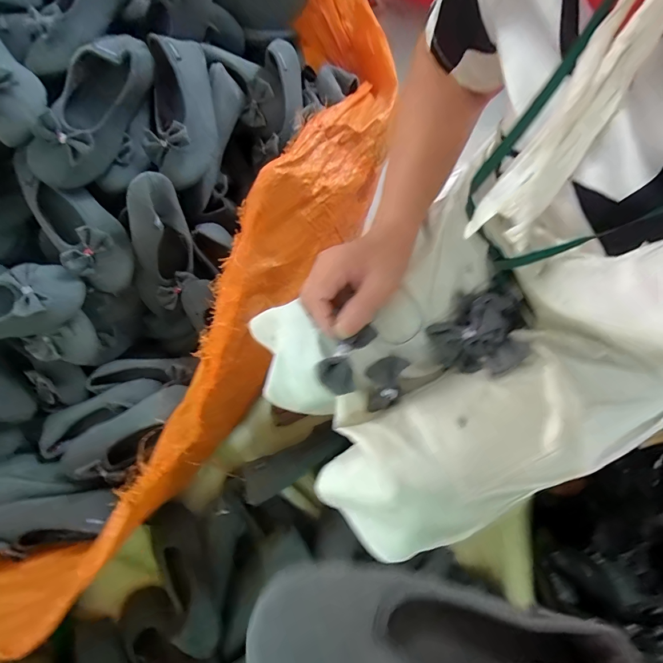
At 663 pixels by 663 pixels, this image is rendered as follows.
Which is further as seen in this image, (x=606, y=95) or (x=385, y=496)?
(x=385, y=496)

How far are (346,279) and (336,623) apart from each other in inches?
9.40

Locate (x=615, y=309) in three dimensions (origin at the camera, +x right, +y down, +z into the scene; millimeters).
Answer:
(194, -15, 260)

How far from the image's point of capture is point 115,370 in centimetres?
65.0

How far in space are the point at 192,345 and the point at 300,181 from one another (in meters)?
0.38

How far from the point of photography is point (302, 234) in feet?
1.96

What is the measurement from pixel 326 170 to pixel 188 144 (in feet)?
0.69

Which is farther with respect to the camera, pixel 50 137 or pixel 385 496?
pixel 50 137

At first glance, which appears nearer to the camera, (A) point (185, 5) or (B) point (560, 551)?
(B) point (560, 551)

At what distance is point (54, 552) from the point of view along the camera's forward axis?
0.61 metres

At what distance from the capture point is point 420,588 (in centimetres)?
24.1

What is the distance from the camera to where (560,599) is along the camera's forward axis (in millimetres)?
528

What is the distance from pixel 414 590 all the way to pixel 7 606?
0.61m

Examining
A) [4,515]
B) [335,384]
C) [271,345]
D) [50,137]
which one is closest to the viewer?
[335,384]

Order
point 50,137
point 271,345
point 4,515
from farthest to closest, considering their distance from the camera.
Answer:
point 4,515 > point 50,137 > point 271,345

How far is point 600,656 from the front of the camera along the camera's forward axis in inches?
9.46

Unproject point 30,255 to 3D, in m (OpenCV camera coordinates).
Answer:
(-0.529, -0.133, 0.666)

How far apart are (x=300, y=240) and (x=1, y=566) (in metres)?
0.71

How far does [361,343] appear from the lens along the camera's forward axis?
334mm

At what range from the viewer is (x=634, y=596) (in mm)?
472

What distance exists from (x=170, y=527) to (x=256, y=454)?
19.7 cm

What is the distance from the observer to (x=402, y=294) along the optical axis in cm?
35.7

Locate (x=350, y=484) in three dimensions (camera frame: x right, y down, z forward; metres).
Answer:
(0.019, 0.157, 0.388)
